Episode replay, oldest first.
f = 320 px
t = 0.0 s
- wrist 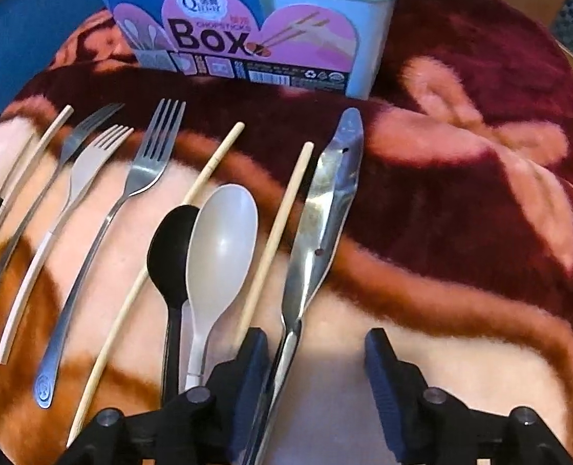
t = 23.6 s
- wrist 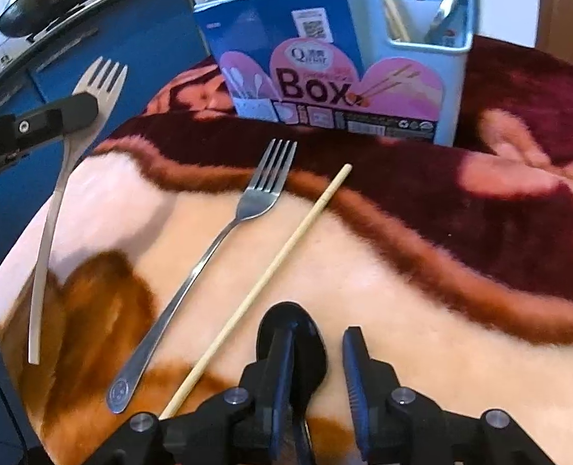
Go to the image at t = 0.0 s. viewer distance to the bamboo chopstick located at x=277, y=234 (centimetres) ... 13.5
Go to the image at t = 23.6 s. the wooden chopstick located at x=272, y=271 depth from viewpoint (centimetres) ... 15.0
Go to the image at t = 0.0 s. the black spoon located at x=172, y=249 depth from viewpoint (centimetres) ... 12.7
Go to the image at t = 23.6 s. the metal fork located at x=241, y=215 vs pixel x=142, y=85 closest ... metal fork located at x=241, y=215
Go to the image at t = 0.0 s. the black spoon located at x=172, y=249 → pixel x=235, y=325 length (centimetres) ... 4.1
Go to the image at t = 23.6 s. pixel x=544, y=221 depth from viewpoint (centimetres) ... 12.8
